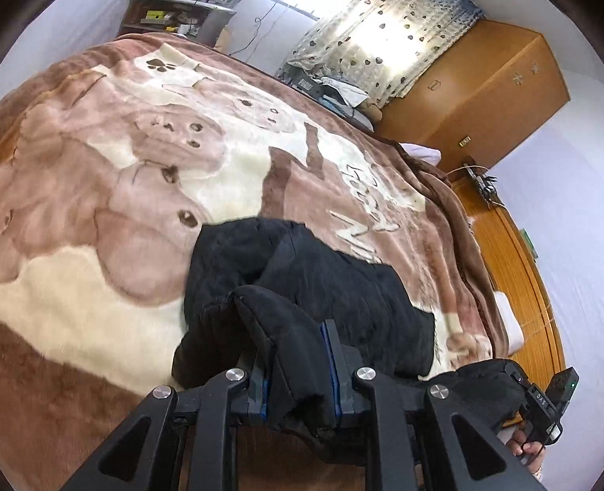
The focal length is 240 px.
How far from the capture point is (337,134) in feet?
3.180

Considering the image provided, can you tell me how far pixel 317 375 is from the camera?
78mm

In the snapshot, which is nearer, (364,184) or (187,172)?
(187,172)

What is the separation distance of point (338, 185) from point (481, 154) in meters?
1.222

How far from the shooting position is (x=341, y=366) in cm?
8.1

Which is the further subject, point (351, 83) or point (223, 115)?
point (351, 83)

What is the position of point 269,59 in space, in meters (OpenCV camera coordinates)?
(-0.245, -1.445, 1.459)

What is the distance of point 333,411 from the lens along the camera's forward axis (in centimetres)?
6.6

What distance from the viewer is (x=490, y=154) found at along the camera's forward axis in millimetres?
1164

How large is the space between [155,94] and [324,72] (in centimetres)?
149.7

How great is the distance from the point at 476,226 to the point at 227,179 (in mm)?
1334

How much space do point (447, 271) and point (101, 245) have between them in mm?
947

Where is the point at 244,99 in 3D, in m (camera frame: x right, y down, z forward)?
(-0.199, -0.512, 0.721)

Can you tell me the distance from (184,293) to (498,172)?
179.2 centimetres

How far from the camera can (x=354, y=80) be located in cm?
158.3

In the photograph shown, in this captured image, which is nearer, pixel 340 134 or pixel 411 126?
pixel 340 134

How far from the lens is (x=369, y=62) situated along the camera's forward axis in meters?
1.445

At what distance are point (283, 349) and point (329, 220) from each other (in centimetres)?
53.4

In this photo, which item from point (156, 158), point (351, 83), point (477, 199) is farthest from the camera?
point (351, 83)

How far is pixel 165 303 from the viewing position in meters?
0.287

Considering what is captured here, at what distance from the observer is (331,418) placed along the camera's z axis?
64mm

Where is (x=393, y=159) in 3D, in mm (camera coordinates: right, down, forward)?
(480, -461, 1171)

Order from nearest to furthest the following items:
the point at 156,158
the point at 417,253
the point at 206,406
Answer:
1. the point at 206,406
2. the point at 156,158
3. the point at 417,253
